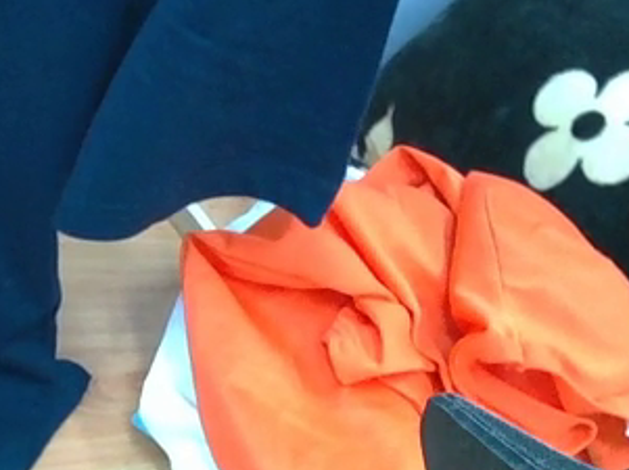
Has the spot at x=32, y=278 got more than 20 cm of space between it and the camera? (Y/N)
Y

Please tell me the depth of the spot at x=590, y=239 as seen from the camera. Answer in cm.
It's about 65.9 cm away.

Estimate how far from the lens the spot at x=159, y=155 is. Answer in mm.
The depth is 313 mm.

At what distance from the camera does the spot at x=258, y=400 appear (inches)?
Depth: 16.4 in.

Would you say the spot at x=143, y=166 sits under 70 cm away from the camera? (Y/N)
Y

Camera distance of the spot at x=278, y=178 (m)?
Maybe 0.326 m.

